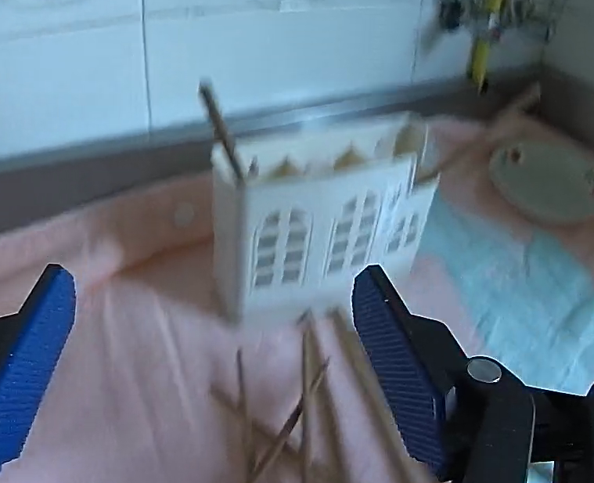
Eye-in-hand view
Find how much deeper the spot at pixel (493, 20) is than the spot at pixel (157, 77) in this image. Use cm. 8.6 cm
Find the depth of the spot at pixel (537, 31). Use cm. 55.8 cm
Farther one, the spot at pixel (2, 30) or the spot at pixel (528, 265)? the spot at pixel (528, 265)
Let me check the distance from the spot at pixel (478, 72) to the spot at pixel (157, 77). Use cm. 44.2 cm
